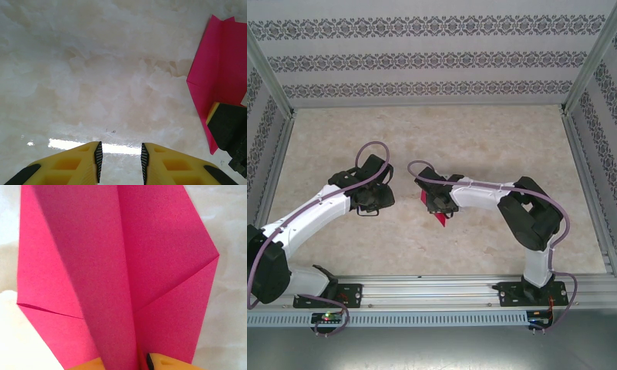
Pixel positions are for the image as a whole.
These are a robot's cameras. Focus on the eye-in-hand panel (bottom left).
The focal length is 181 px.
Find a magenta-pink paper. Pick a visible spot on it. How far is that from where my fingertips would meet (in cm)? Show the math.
Where the fingertips would meet: at (134, 361), depth ≈ 9.3 cm
Magenta-pink paper: at (124, 264), depth ≈ 8.2 cm
Ahead = object depth - fingertip depth = 8.2 - 9.3 = -1.1 cm
Right of the fingertips ≈ -0.5 cm
Down from the fingertips ≈ -4.9 cm
Distance = √(ahead² + right² + down²) = √((-1.1)² + (-0.5)² + (-4.9)²) = 5.0 cm
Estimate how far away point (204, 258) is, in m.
0.09
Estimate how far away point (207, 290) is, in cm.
8.7
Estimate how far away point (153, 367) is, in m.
0.08
